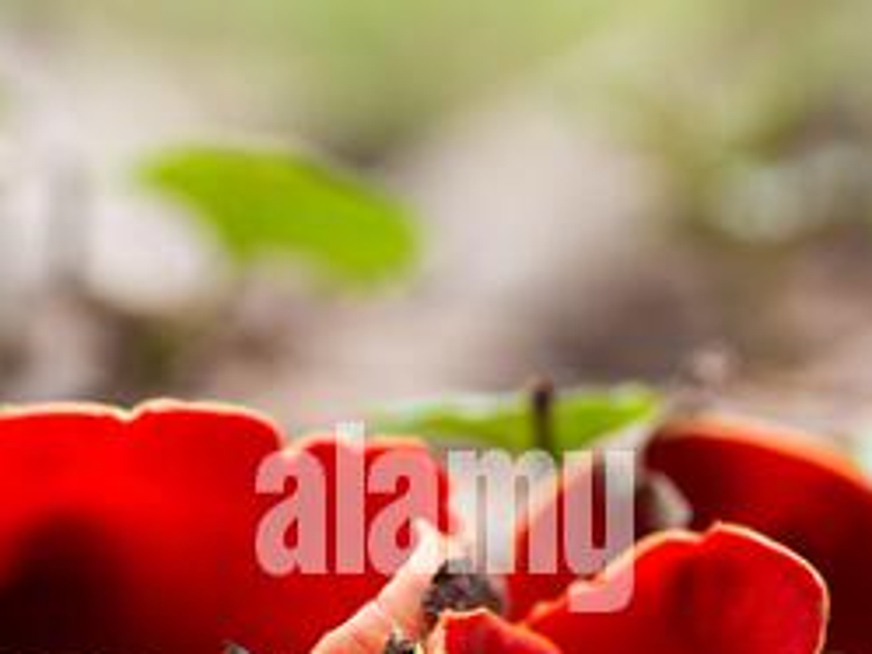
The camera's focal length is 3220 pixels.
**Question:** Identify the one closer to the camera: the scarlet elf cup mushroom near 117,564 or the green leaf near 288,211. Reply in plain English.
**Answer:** Comparing the scarlet elf cup mushroom near 117,564 with the green leaf near 288,211, the nearer to the camera is the scarlet elf cup mushroom.

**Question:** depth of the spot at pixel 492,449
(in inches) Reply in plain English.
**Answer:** The depth of the spot at pixel 492,449 is 10.5 in.

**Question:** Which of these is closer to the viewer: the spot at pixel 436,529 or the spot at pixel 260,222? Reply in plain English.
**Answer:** Between the spot at pixel 436,529 and the spot at pixel 260,222, the one that comes first in depth is the spot at pixel 436,529.

